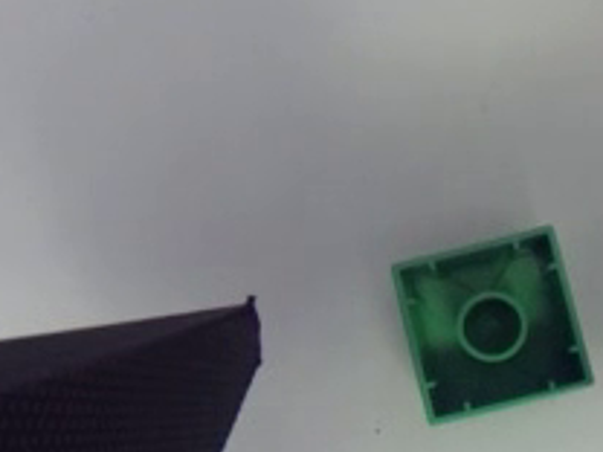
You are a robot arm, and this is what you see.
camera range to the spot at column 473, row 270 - 124 millimeters
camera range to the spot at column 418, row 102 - 150 millimeters
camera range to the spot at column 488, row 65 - 147 millimeters
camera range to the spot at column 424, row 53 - 152 millimeters
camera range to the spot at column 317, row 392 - 147 millimeters
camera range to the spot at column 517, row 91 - 144 millimeters
